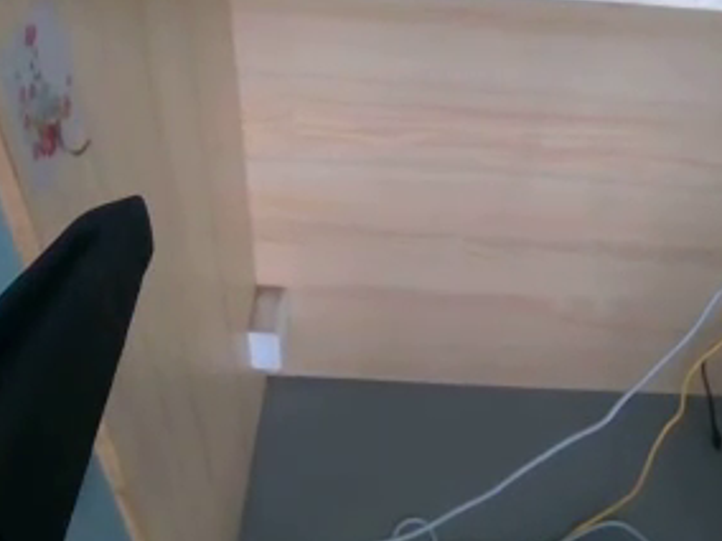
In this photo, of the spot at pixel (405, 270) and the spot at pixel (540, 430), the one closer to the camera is the spot at pixel (405, 270).
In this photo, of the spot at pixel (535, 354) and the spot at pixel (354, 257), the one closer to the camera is the spot at pixel (354, 257).
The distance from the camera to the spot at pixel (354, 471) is 1230 mm.
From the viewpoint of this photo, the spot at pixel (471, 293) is 1116 mm away.
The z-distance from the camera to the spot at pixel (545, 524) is 1186 mm.
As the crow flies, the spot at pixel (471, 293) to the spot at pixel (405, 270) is 107 mm.
